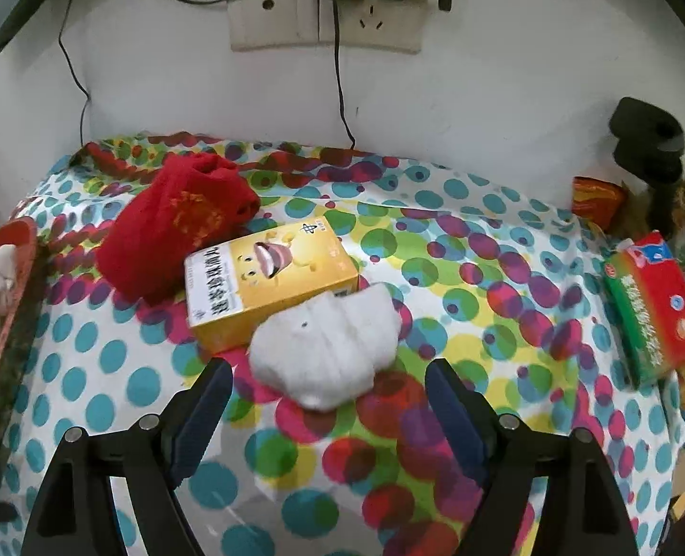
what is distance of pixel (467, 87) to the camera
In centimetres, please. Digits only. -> 19.8
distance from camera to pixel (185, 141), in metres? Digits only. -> 0.279
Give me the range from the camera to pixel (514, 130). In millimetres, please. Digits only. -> 214
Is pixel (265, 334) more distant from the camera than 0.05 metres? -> Yes.
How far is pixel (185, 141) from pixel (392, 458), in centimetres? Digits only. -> 35.8
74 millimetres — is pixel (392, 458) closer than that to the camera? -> No.
